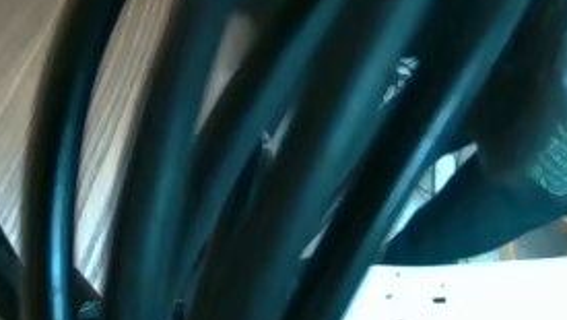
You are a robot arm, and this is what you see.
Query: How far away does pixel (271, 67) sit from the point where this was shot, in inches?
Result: 2.6 inches.
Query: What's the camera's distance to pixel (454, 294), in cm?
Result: 42.2 centimeters.
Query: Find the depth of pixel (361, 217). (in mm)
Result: 68 millimeters.
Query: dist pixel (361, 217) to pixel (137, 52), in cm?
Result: 67.4 centimeters.
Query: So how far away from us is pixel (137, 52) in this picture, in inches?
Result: 28.0 inches.
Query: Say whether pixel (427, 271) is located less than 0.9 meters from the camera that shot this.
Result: Yes.
